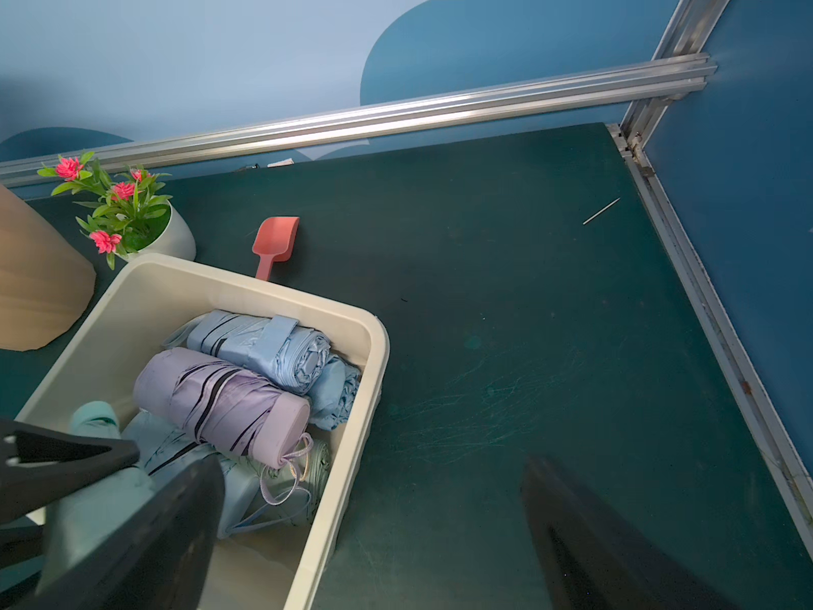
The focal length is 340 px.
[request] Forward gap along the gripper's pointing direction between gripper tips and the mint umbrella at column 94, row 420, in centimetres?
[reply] 11.6 centimetres
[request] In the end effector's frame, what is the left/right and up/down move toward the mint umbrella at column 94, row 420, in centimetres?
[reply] 20.1 centimetres to the left, then 9.8 centimetres down
